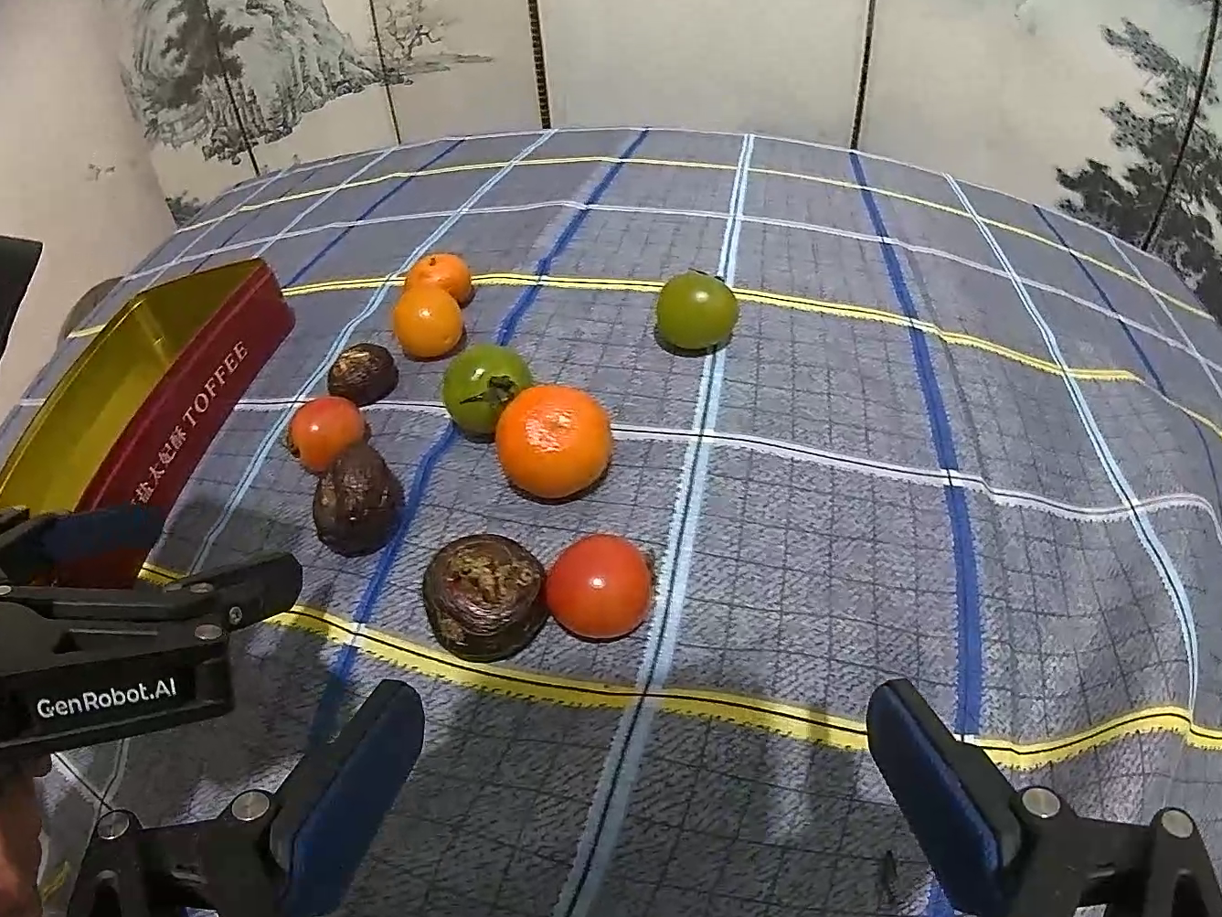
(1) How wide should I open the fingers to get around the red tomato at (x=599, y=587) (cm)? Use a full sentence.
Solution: Edge to edge, the red tomato at (x=599, y=587) spans 3.2 cm.
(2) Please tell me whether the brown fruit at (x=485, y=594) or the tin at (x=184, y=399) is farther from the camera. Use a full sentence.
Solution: For the brown fruit at (x=485, y=594) versus the tin at (x=184, y=399), the deeper object is the tin.
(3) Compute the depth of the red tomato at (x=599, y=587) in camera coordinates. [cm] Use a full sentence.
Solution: The red tomato at (x=599, y=587) lies at roughly 15.9 cm from the camera.
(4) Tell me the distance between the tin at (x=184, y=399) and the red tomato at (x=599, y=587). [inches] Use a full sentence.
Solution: In the real scene, the tin at (x=184, y=399) and the red tomato at (x=599, y=587) are separated by 9.7 in, point to point.
